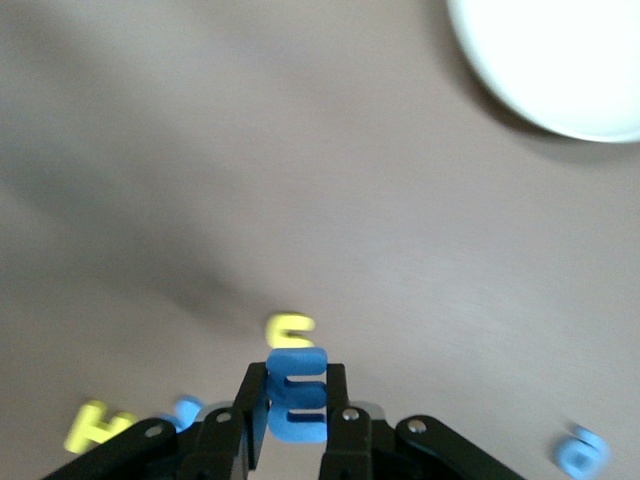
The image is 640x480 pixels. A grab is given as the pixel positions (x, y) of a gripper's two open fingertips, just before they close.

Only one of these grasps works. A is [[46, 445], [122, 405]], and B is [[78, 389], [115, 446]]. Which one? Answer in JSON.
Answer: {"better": "B", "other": "slips"}

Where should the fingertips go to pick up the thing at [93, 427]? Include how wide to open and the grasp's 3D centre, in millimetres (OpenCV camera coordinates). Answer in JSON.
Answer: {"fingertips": [[78, 389], [115, 446]], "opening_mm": 44, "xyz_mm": [-143, 113, 244]}

